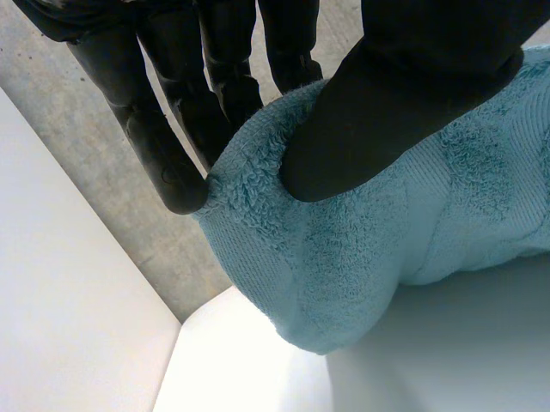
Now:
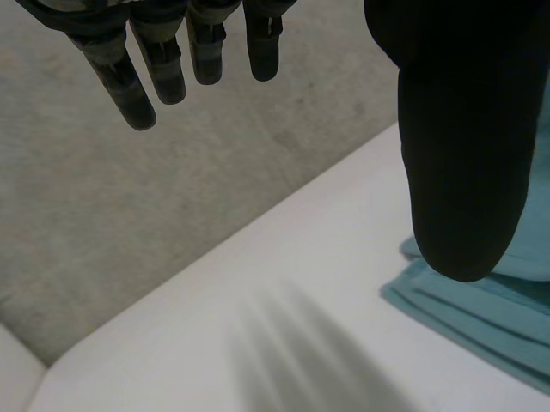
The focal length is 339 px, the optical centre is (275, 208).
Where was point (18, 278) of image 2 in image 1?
[159, 241]
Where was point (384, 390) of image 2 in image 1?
out of view
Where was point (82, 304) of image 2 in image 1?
[208, 268]
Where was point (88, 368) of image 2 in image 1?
[221, 321]
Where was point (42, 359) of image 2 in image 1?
[176, 315]
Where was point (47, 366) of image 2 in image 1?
[181, 323]
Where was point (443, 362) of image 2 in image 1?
out of view
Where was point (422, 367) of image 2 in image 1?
out of view
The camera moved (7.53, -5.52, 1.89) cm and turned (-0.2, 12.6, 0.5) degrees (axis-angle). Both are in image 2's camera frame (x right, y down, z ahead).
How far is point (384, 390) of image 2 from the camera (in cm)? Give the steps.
Match in image 1: out of view, so can't triangulate
Estimated depth ≈ 26.0 cm
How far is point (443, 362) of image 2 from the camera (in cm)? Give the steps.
Match in image 1: out of view, so can't triangulate
Estimated depth ≈ 25.4 cm
